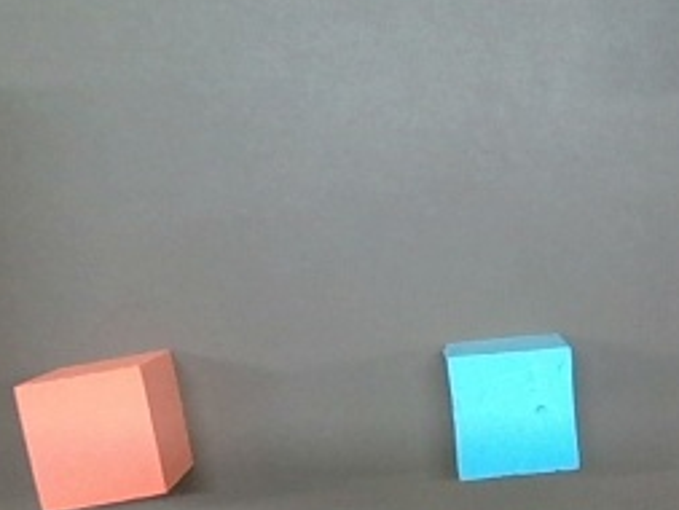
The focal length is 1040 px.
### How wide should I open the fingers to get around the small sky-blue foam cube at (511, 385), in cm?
Around 5.5 cm.

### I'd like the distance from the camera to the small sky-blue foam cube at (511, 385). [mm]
Around 484 mm.

